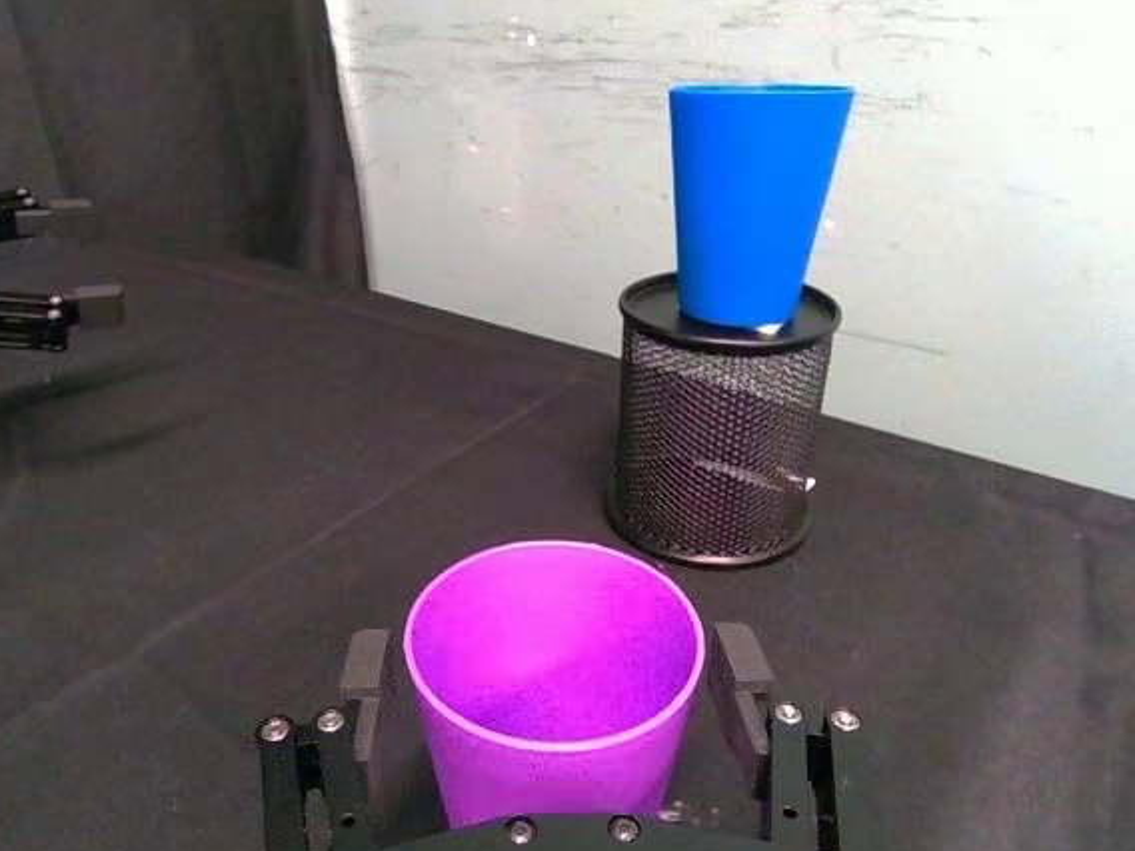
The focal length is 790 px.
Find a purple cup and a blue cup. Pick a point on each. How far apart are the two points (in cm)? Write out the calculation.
Purple cup: pixel (556, 652), depth ≈ 20.6 cm
Blue cup: pixel (756, 146), depth ≈ 25.7 cm
Offset across the image ≈ 16.5 cm
Depth offset = 25.7 − 20.6 = 5.1 cm
Straight-line distance = √(offset across the image² + depth offset²) = √(16.5² + 5.1²) = 17.3 cm
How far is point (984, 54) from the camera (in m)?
0.547
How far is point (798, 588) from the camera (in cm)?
30.2
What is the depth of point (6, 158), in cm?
74.8
